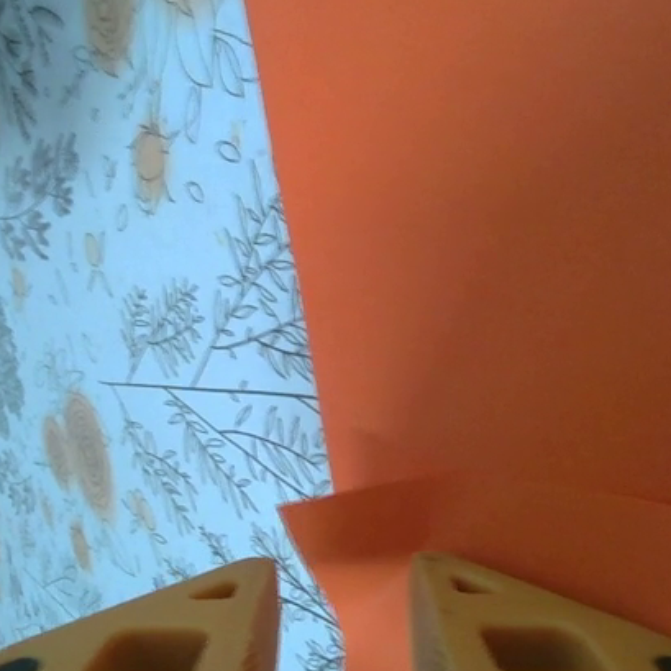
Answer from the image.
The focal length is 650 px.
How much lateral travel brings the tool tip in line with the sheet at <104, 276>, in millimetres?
66 millimetres to the left
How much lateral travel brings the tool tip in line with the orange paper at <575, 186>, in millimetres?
24 millimetres to the right
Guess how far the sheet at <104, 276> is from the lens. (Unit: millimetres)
179 millimetres
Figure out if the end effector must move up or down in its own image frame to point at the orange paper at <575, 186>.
up
